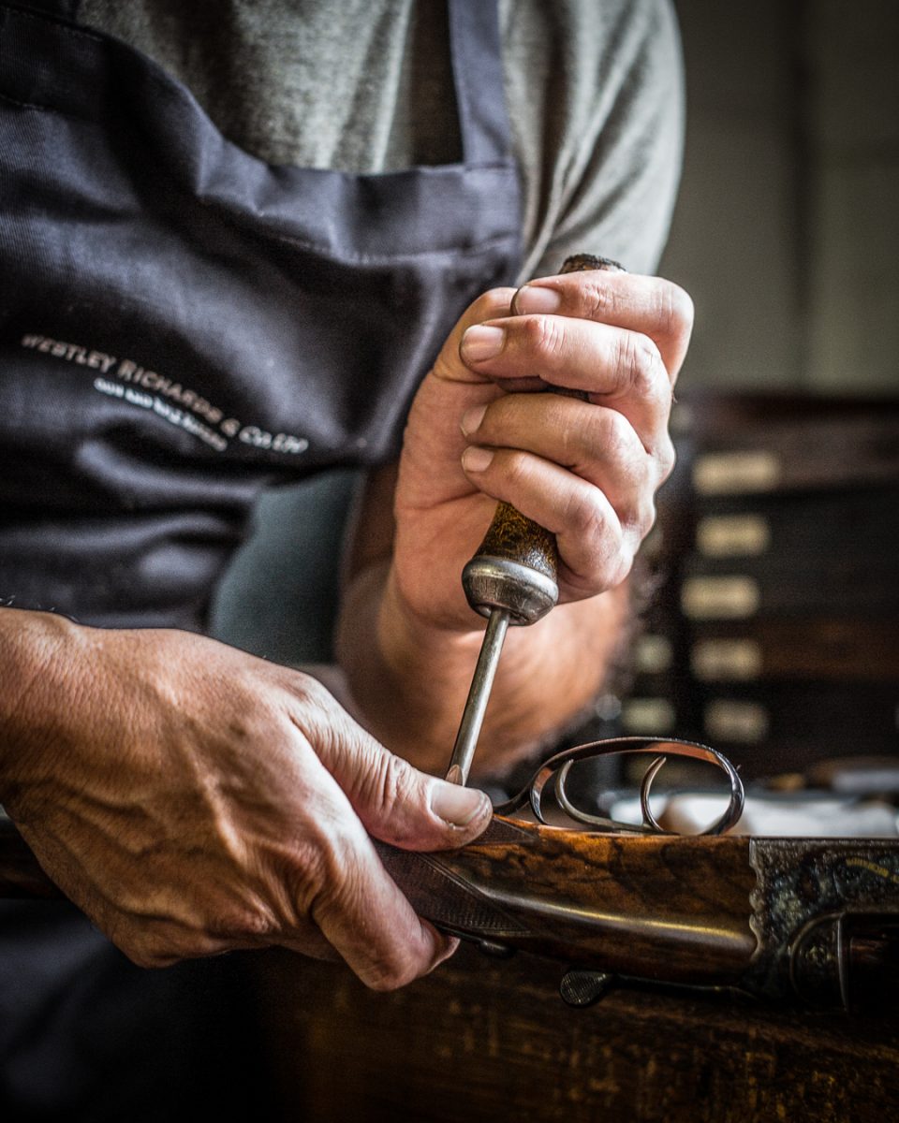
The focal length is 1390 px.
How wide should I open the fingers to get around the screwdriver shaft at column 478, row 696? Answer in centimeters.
0.7 centimeters.
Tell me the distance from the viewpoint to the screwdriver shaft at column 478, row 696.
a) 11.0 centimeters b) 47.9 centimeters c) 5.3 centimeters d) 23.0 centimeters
b) 47.9 centimeters
